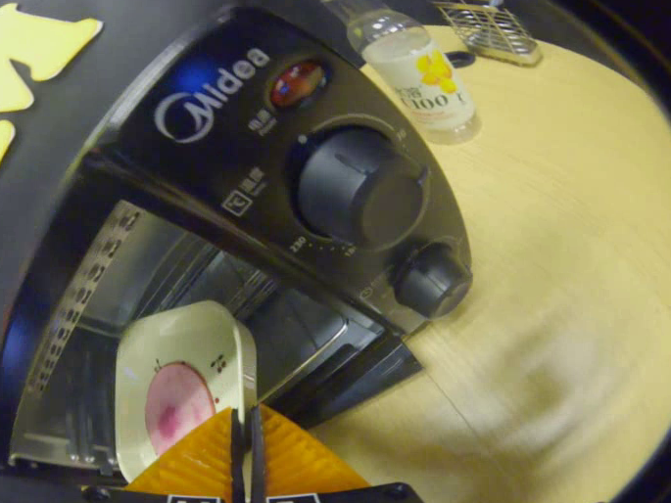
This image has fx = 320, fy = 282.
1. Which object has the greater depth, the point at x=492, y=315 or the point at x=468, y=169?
The point at x=468, y=169, by depth.
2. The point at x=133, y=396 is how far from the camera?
16.3 centimeters from the camera.
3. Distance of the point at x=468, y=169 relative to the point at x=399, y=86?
Estimated: 8.8 centimeters.
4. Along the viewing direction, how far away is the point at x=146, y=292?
The depth is 27.6 centimeters.
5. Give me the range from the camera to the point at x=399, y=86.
The point at x=399, y=86 sits about 21.2 centimeters away.
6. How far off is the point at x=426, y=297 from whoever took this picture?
Estimated at 12.5 centimeters.
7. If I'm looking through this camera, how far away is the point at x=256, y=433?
It's 9.9 centimeters away.
